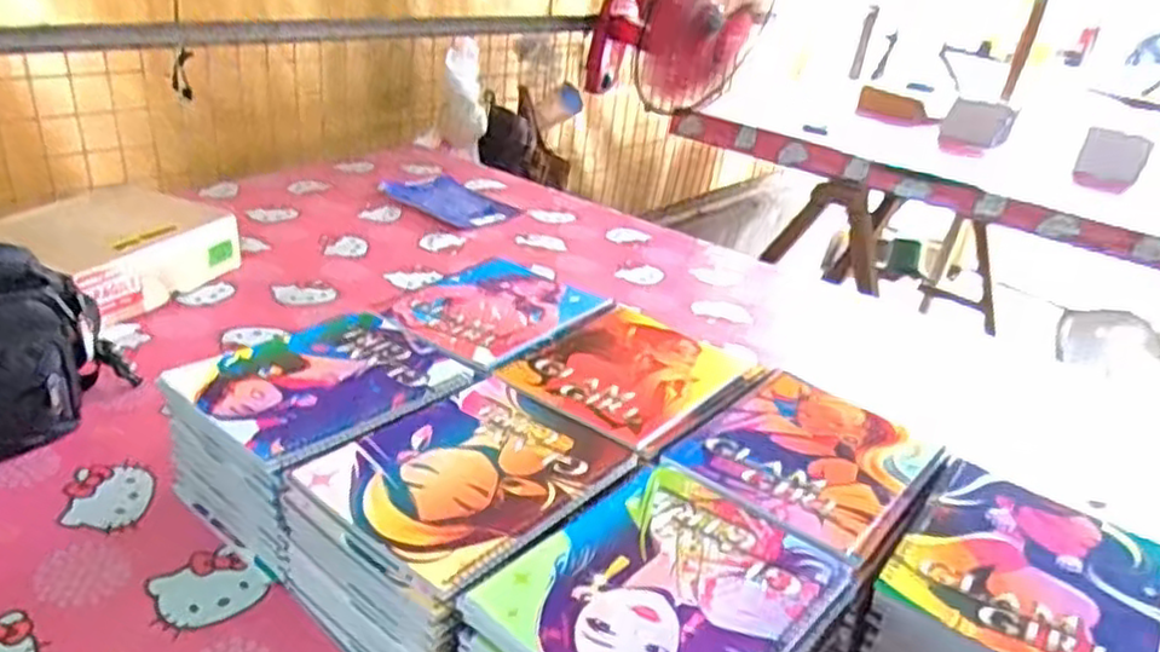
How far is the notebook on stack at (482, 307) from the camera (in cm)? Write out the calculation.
Opposite edges: (384, 313), (607, 301)
Physical span ≈ 22.1 cm
Span in the image = √((607 - 384)² + (313 - 301)²) = 223 px
Focal length ≈ 820 px
Distance from the camera = focal length · physical span / span in the image = 820 · 22.1 / 223 = 81.3 cm
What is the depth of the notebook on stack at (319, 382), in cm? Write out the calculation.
Opposite edges: (162, 384), (476, 374)
Physical span ≈ 25.3 cm
Span in the image = √((476 - 162)² + (384 - 374)²) = 314 px
Distance from the camera = focal length · physical span / span in the image = 820 · 25.3 / 314 = 66.1 cm
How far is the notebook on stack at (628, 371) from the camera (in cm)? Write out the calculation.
Opposite edges: (494, 374), (761, 367)
Physical span ≈ 23.5 cm
Span in the image = √((761 - 494)² + (374 - 367)²) = 267 px
Distance from the camera = focal length · physical span / span in the image = 820 · 23.5 / 267 = 72.2 cm
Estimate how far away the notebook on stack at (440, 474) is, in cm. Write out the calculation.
Opposite edges: (289, 478), (634, 457)
Physical span ≈ 24.3 cm
Span in the image = √((634 - 289)² + (478 - 457)²) = 346 px
Distance from the camera = focal length · physical span / span in the image = 820 · 24.3 / 346 = 57.6 cm
